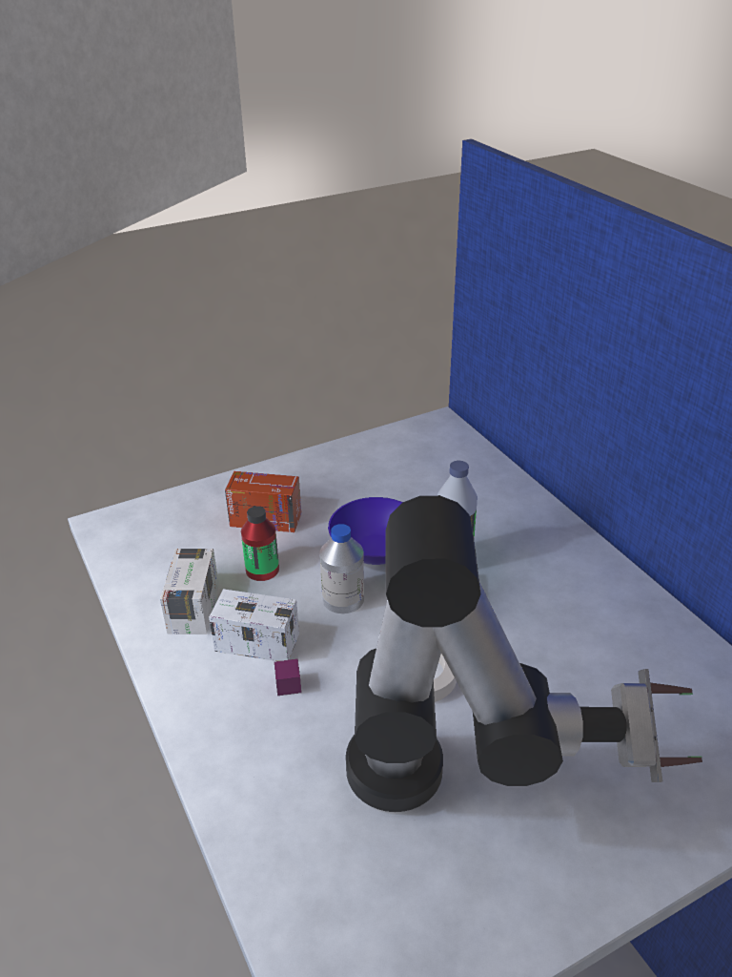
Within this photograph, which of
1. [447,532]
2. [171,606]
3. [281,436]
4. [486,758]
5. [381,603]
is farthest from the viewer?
[281,436]

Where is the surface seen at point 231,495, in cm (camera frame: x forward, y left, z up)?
(152.8, 23.8, -1.3)

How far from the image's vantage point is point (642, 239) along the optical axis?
1261 mm

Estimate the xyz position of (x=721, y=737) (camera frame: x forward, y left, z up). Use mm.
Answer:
(1188, -487, -341)

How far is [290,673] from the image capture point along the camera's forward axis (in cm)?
124.4

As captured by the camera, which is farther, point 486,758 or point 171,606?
point 171,606

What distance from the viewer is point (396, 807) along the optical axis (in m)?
1.09

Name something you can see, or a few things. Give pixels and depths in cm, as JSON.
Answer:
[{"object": "box", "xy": [190, 592], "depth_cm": 132.3}]

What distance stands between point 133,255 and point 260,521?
13.771ft

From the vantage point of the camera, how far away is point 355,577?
1.35 meters

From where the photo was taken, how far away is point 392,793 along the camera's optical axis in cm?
108.4

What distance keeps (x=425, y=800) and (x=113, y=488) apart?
95.23 inches

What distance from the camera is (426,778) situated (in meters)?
1.10

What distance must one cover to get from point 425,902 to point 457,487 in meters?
0.61

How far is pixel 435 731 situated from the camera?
1.02 metres

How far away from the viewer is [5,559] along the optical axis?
293.4 cm

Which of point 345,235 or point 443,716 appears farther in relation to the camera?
point 345,235

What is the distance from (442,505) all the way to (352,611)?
502 mm
